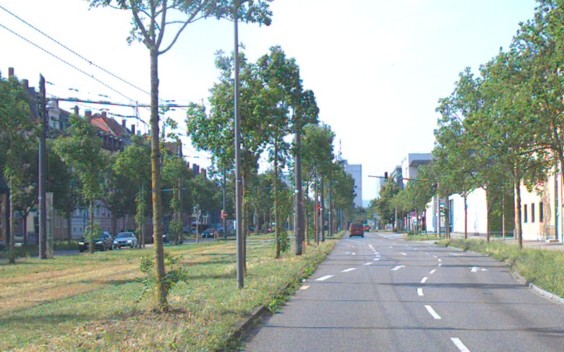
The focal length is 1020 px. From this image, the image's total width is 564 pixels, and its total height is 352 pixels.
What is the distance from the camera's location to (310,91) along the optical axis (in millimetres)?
42026

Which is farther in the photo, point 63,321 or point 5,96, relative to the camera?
point 5,96

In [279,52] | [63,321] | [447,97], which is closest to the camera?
[63,321]

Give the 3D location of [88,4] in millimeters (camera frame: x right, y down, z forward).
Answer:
(-2817, -2385, 15396)

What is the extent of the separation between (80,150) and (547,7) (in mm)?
32765

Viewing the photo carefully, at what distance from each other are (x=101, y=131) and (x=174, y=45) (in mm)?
40705

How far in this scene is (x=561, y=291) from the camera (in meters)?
22.5

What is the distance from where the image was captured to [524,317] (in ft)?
57.8

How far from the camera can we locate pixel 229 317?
50.6 feet

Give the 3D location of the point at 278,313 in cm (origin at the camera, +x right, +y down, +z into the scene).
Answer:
(-7, 234, 1811)

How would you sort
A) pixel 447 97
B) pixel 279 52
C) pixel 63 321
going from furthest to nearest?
pixel 447 97 > pixel 279 52 > pixel 63 321

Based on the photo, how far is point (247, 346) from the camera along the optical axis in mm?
13225

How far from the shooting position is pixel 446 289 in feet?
84.7

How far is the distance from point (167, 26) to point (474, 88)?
42.3 m

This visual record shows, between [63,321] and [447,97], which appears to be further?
[447,97]

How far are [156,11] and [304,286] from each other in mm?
11340

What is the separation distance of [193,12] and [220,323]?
19.5 feet

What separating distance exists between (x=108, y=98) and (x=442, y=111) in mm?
18143

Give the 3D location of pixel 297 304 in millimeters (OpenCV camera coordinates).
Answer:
(316, 2462, 20429)

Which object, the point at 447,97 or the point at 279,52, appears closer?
the point at 279,52

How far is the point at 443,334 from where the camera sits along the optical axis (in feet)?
48.6

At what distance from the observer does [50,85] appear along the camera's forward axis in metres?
49.0

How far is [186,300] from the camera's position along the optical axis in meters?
19.2
